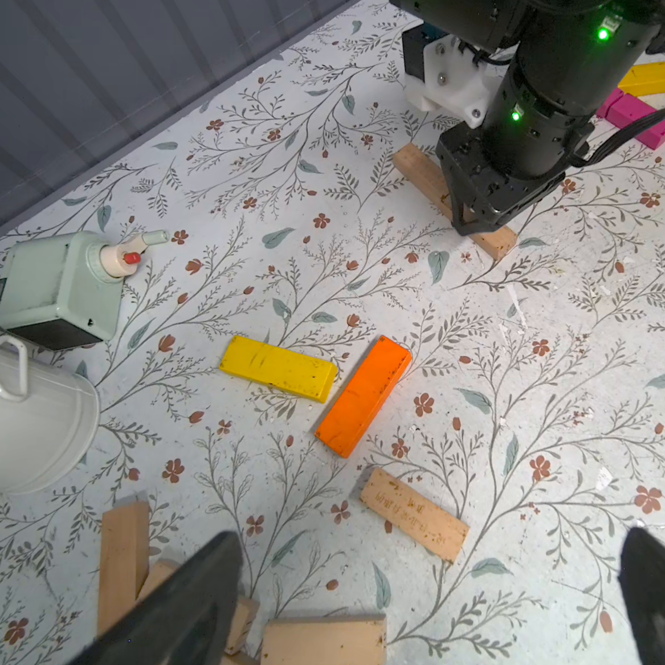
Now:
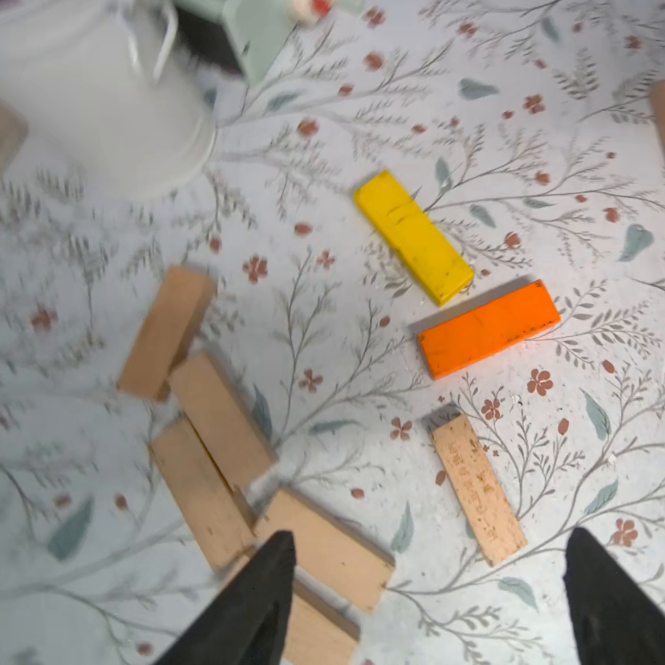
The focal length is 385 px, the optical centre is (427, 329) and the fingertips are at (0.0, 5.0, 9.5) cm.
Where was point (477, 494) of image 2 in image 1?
[414, 518]
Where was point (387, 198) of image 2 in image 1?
[245, 353]
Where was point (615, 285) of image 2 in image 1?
[439, 301]
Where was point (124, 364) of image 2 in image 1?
[97, 617]
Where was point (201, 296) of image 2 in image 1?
[138, 520]
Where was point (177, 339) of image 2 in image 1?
[133, 567]
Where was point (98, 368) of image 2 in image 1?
[78, 636]
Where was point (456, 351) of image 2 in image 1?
[348, 426]
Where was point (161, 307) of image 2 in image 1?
[109, 551]
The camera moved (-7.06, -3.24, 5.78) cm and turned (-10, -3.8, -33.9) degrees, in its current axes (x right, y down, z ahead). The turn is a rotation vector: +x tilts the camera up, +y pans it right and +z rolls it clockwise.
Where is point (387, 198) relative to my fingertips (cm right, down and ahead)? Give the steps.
In image 1: (245, 353)
Lens distortion: small
Without the rotation = (245, 353) rotated by (10, 3.8, 33.9) degrees = (306, 191)
Disparity in x = 306 - 387 = -81 px
Pixels from centre = 306 - 427 = -121 px
Depth = (focal length · move right - pixels from centre · move ahead) / disparity = (385 · (-7.06) - (-121) · 5.78) / (-81) = (-2718.1 - (-699.38)) / (-81) = -2018.72 / (-81) = 24.9 cm
Right of the camera ≈ -2.6 cm
Down from the camera ≈ -8.0 cm
From the fingertips = (right, down, depth) - fingertips = (-2.6, -8.0, 24.9) - (0.0, 5.0, 9.5) = (-2.6, -13.0, 15.4) cm
Would closing now pinch that exact spot? no
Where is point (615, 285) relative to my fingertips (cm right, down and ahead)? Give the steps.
In image 1: (439, 301)
Lens distortion: small
Without the rotation = (439, 301) rotated by (10, 3.8, 33.9) degrees = (498, 255)
Disparity in x = 498 - 615 = -117 px
Pixels from centre = 498 - 427 = 71 px
Depth = (focal length · move right - pixels from centre · move ahead) / disparity = (385 · (-7.06) - 71 · 5.78) / (-117) = (-2718.1 - 410.38) / (-117) = -3128.48 / (-117) = 26.7 cm
Right of the camera ≈ 13.1 cm
Down from the camera ≈ -2.9 cm
From the fingertips = (right, down, depth) - fingertips = (13.1, -2.9, 26.7) - (0.0, 5.0, 9.5) = (13.1, -7.9, 17.2) cm
Would closing now pinch that exact spot? no
